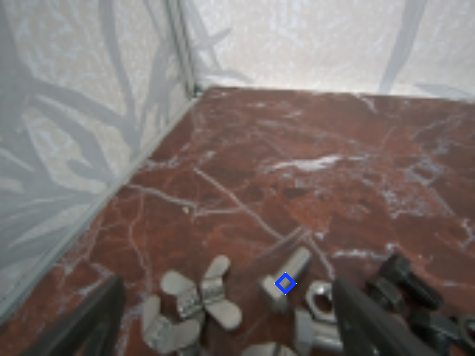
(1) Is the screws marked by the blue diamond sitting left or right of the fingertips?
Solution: Compared with the jaws, the screws marked by the blue diamond is off to the right.
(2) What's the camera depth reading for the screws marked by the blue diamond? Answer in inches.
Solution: Seen from the camera, the screws marked by the blue diamond lies at a depth of 5.9 in.
